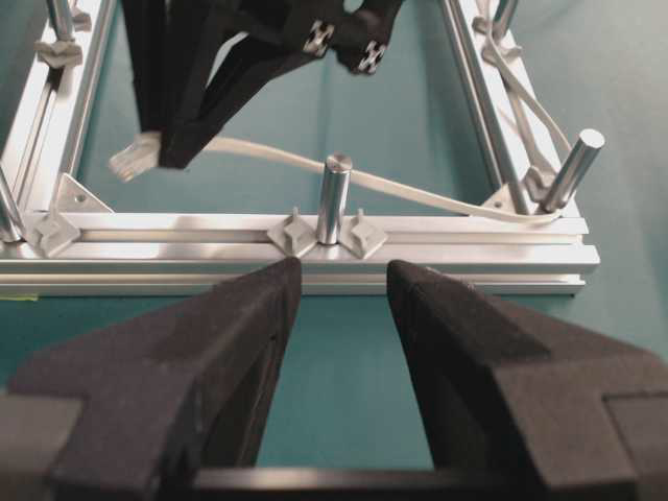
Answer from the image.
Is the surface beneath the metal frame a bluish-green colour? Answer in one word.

Yes

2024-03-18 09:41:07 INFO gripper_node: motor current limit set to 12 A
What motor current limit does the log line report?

12 A

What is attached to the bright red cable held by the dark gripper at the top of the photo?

The cable is white, not red.

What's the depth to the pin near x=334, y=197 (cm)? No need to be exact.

Around 30 centimeters.

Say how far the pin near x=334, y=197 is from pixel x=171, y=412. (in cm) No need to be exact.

Around 24 centimeters.

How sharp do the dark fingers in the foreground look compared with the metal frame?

The foreground fingers look softer and blurrier than the metal frame.

